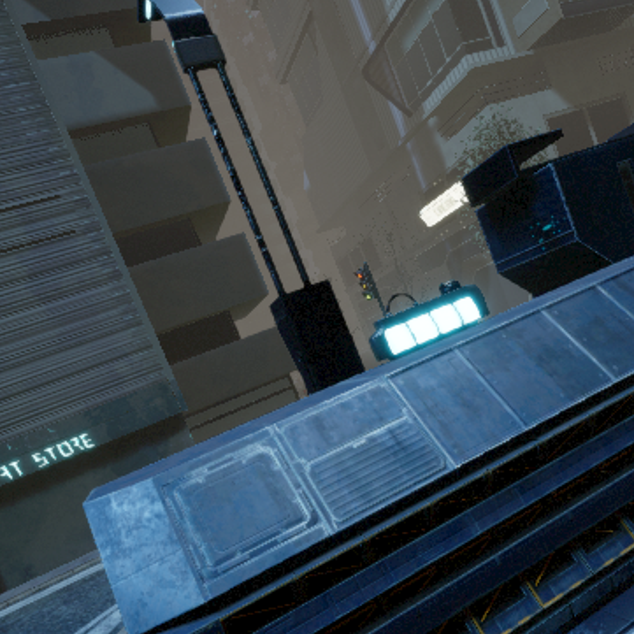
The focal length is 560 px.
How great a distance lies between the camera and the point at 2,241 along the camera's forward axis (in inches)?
516

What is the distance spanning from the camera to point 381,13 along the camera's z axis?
110ft

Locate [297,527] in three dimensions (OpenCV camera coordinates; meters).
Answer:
(-0.12, 1.35, 3.43)

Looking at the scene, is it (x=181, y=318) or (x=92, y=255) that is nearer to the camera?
(x=92, y=255)

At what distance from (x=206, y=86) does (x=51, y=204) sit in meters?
77.5

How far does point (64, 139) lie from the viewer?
45.1 ft

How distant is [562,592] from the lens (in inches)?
146

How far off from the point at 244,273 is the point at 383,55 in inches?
922

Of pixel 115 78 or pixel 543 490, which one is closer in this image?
pixel 543 490

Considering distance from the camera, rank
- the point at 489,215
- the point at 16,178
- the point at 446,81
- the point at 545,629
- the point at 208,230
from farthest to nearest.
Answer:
the point at 446,81
the point at 208,230
the point at 16,178
the point at 489,215
the point at 545,629

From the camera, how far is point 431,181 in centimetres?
3430

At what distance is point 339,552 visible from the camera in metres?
3.30

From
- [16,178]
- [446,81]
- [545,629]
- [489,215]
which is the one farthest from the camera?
[446,81]

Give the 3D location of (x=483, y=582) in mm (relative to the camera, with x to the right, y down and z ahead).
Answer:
(1142, 1817, 3554)

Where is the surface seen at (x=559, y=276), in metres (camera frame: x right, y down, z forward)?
(3.57, -0.54, 8.18)

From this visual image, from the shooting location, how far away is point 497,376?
4.30 meters

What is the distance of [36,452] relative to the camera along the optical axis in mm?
12437

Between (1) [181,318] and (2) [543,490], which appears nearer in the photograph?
(2) [543,490]

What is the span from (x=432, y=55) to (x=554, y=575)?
3213 cm

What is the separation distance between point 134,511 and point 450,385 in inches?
95.5

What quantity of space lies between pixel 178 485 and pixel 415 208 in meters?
34.7

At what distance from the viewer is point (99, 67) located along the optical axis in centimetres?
1755

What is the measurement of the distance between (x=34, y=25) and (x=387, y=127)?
2304 cm
